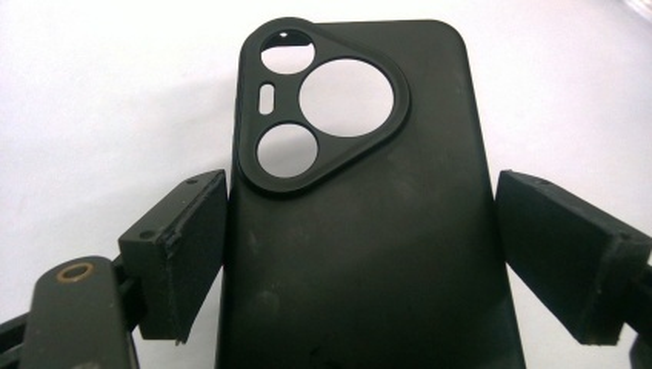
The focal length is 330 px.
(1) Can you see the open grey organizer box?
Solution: no
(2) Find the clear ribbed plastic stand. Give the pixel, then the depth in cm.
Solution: I don't see a clear ribbed plastic stand.
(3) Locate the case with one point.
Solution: x=362, y=260
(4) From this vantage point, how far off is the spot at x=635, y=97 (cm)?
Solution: 21.9 cm
